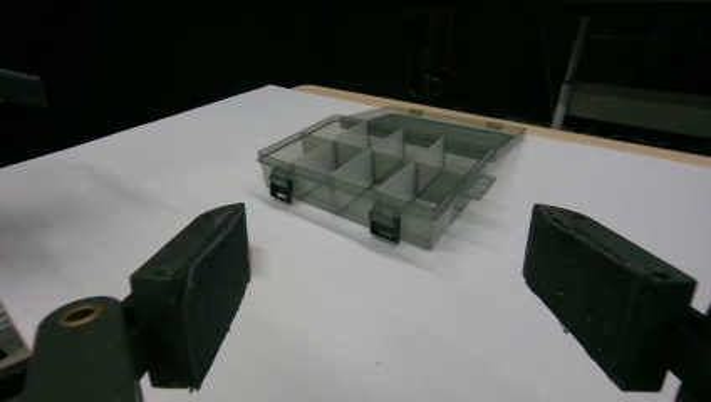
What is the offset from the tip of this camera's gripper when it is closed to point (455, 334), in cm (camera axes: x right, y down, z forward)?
(5.3, 7.7, 11.3)

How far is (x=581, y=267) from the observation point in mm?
75

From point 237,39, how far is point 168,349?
1398 millimetres

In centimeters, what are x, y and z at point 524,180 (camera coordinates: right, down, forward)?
(17.5, -2.1, 37.6)

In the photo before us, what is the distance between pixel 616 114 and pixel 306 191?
167.1cm

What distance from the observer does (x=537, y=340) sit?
219mm

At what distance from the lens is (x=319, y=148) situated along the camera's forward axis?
367 millimetres

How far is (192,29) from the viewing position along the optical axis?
1124 millimetres

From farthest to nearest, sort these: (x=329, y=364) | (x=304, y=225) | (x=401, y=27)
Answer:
(x=401, y=27) > (x=304, y=225) > (x=329, y=364)

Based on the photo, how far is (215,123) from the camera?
1.839ft

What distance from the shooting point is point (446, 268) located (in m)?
0.274

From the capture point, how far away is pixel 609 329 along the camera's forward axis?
0.224 ft

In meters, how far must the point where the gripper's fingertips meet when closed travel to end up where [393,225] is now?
0.174

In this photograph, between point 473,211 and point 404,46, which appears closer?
point 473,211

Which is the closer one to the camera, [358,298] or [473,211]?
[358,298]

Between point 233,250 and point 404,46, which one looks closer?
point 233,250

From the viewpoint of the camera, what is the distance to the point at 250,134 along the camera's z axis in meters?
0.516

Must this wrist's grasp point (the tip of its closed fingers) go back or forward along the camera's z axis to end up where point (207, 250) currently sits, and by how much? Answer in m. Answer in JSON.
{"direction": "back", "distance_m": 0.043}

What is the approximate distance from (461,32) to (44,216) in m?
1.912

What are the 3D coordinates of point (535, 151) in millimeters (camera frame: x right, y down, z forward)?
(215, -58, 431)

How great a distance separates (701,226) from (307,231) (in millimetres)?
331

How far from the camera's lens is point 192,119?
579mm

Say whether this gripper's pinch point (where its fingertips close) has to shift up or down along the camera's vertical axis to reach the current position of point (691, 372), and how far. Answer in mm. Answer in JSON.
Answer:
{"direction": "down", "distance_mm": 22}

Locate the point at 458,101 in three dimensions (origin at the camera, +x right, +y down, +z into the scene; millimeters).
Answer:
(581, -555, 2040)

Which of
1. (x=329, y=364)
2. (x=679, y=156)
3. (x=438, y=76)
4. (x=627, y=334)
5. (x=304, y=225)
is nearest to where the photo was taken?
(x=627, y=334)

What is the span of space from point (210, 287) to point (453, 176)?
269mm
